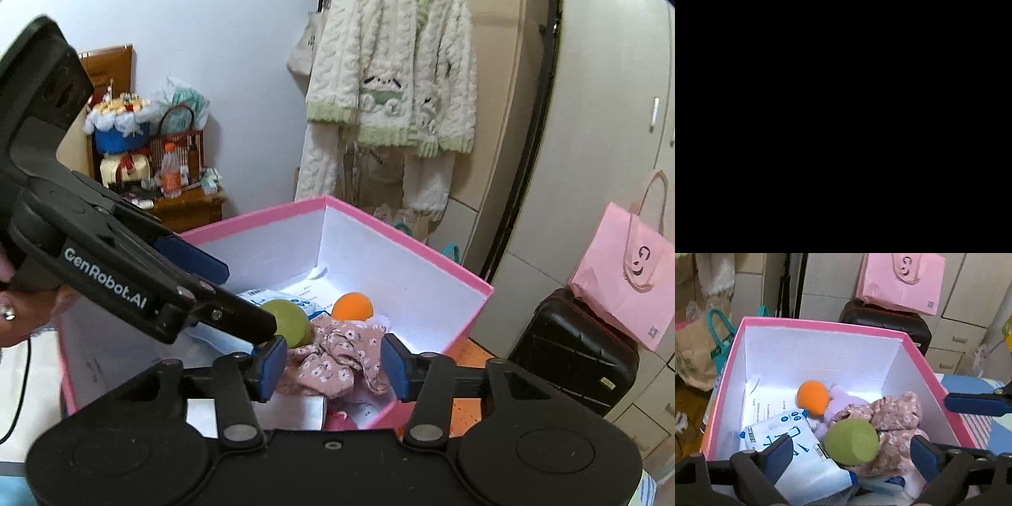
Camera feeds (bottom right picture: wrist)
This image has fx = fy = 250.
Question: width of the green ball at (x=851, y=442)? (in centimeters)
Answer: 4.6 centimeters

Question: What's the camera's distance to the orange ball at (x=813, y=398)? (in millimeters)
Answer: 290 millimeters

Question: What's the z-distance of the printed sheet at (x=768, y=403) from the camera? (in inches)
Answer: 12.1 inches

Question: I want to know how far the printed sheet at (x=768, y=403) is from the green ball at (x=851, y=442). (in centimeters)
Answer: 16.3 centimeters

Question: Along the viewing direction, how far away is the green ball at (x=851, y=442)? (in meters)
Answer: 0.185 meters

